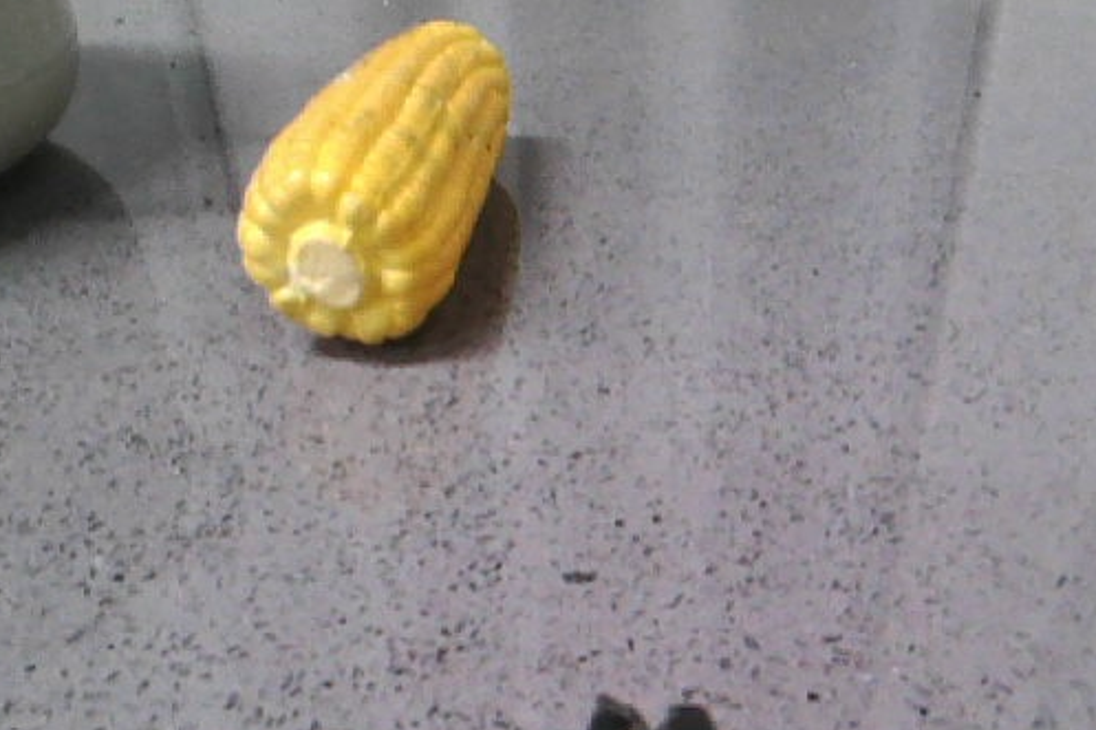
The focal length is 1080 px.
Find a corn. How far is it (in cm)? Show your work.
Pixel: (364, 199)
Endpoints: (280, 134), (477, 212)
Span in pixels = sqrt((477 - 280)**2 + (212 - 134)**2) = 212 px
Real span ~ 5.1 cm
Distance = focal length * real span / span in pixels = 1080 * 5.1 / 212 = 26.0 cm
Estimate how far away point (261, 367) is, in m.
0.265
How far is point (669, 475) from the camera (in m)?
0.231
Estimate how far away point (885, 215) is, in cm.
34.5
